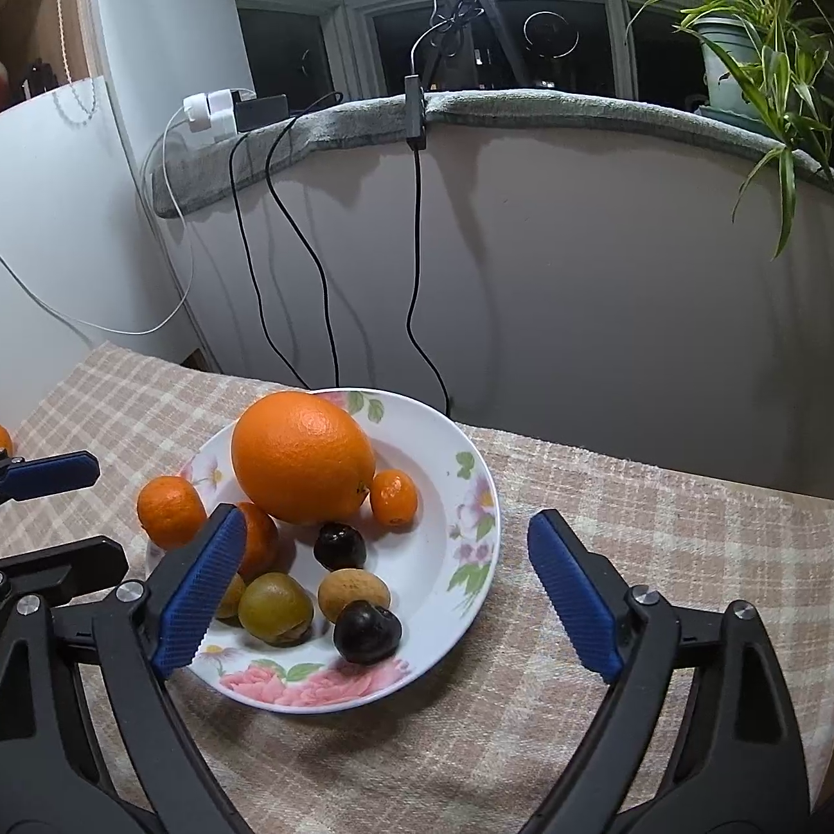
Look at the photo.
Operator: Which side of the image would the big orange near (301, 455) move toward on its way to the fruit plate near (437, 565), the left or the right?
Robot: Right.
Operator: Is the big orange near (301, 455) narrow enough to fit between gripper fingers that open to 1 in?
Robot: Nope.
